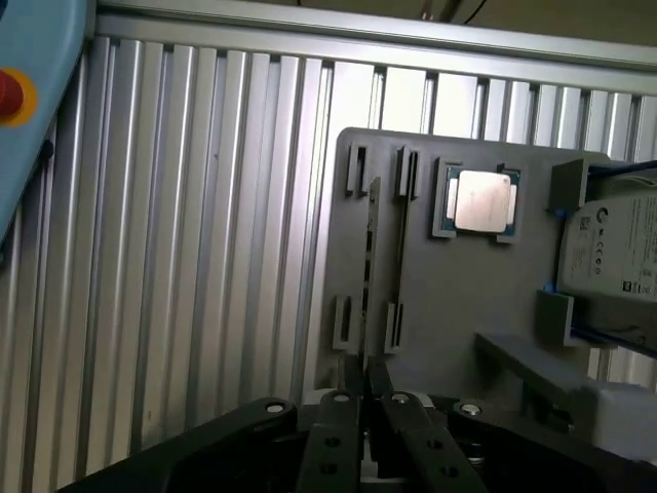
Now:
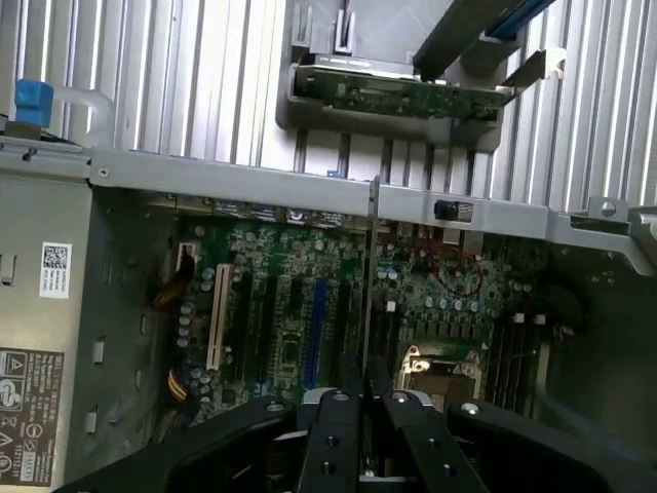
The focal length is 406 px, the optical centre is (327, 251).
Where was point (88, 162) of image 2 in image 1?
out of view
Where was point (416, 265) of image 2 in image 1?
out of view
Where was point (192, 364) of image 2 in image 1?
out of view
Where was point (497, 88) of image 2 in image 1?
hidden
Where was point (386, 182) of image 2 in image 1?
hidden
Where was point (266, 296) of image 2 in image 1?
out of view
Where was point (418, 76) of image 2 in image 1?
hidden
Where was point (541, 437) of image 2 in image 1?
on the gripper
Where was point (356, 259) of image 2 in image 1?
out of view
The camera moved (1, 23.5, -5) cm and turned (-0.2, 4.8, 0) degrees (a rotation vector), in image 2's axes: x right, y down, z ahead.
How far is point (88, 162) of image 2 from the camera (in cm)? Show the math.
Match in image 1: out of view, so can't triangulate
Depth: about 18.5 cm
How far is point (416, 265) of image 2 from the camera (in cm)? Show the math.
Match in image 1: out of view, so can't triangulate
Depth: about 35.4 cm
